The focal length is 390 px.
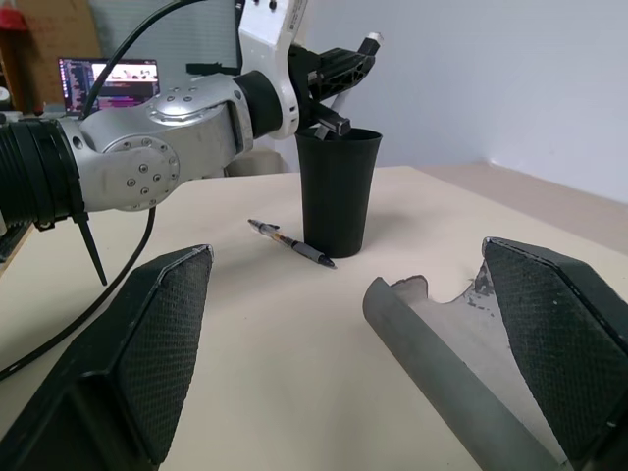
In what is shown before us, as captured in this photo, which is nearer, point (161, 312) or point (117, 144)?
point (161, 312)

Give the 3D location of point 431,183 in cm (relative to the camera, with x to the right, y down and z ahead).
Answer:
(20.1, -8.5, 64.7)

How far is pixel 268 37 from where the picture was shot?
259mm

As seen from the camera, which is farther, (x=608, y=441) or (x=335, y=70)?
(x=335, y=70)

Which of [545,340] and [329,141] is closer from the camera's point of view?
[545,340]

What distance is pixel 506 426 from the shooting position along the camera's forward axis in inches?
6.99

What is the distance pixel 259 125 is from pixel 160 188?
85 mm

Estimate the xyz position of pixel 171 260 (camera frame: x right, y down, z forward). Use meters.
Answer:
(-0.029, 0.005, 0.079)

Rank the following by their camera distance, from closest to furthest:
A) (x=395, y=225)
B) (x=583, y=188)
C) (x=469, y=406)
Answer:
1. (x=469, y=406)
2. (x=395, y=225)
3. (x=583, y=188)

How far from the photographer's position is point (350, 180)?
34.5 cm

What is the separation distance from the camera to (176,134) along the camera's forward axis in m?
0.243

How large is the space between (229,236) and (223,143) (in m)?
0.173

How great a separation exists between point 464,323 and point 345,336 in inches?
3.54

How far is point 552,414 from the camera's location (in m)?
0.073

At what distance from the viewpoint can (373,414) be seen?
21.1 centimetres

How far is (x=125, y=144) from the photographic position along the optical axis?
0.742 ft

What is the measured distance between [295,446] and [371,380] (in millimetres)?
64

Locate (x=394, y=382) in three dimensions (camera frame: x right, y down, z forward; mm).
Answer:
(51, 90, 233)

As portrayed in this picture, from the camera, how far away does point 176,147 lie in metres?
0.246

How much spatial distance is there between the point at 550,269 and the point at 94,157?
229mm

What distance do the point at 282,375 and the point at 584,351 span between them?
0.196 m

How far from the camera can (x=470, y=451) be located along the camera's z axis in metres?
0.190

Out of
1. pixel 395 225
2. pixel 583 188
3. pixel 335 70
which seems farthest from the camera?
pixel 583 188
